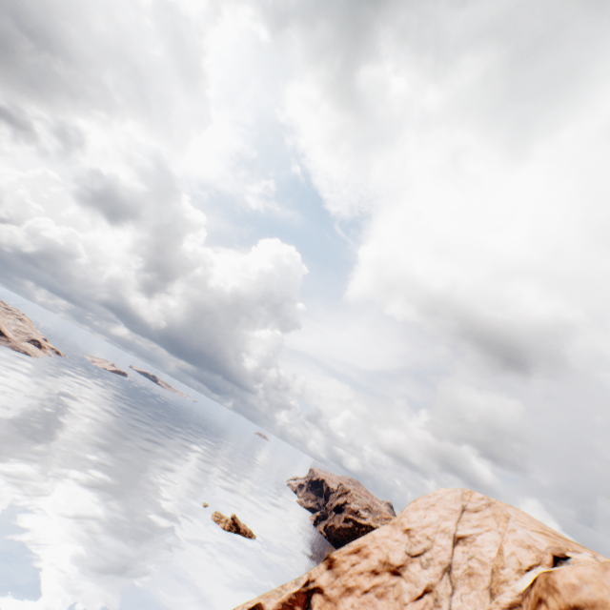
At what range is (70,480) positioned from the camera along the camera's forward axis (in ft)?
160

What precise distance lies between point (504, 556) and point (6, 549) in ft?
161

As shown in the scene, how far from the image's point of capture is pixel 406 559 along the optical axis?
37594 millimetres

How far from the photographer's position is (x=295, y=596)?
3912 centimetres

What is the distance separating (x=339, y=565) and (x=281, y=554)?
1234 inches

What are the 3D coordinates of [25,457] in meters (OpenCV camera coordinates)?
(-44.40, 24.28, 48.41)

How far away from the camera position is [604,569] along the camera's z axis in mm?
9094

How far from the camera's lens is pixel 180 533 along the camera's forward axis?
51.6 metres

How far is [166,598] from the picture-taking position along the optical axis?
36.2 m

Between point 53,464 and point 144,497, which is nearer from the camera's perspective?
point 53,464

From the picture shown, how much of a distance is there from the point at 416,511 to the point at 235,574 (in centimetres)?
3080

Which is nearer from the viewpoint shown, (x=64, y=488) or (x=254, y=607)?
(x=254, y=607)

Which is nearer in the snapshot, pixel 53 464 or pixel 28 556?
pixel 28 556

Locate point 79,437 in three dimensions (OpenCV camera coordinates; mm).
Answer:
(-49841, 29188, 67438)

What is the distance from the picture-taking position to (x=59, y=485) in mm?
46156

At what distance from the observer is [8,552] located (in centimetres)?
3078

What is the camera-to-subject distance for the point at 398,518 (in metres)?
43.8

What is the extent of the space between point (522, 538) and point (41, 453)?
69.9 metres

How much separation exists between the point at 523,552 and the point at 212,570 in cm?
4262

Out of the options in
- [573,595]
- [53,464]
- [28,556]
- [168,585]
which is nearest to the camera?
[573,595]

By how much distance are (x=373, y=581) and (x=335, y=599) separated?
5.43m

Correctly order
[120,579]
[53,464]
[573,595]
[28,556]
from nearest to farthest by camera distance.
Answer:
1. [573,595]
2. [28,556]
3. [120,579]
4. [53,464]

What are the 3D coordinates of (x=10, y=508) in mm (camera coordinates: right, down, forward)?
(-35279, 24415, 36594)
